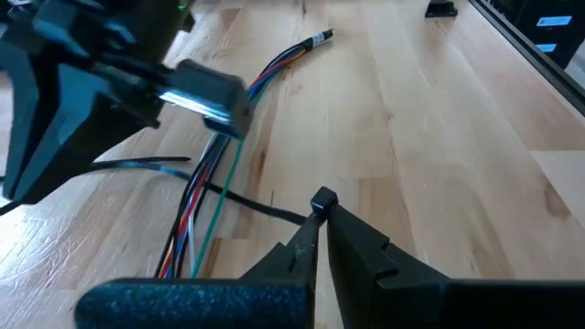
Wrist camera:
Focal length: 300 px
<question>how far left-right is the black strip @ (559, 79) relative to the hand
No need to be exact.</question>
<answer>22 centimeters to the right</answer>
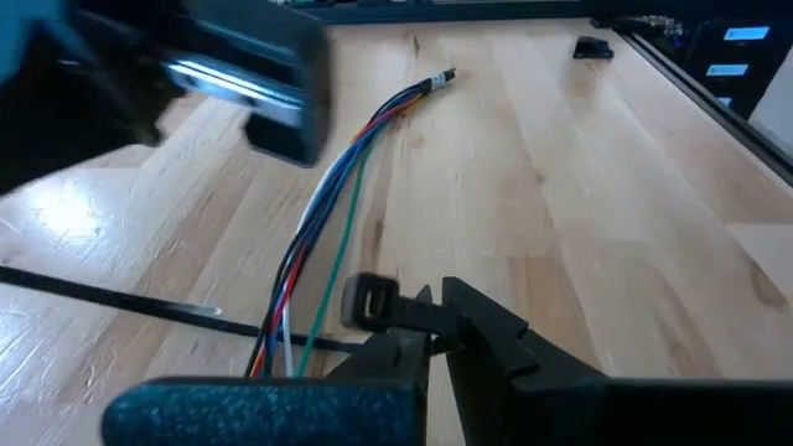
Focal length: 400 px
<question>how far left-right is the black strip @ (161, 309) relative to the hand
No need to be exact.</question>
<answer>12 centimeters to the left</answer>
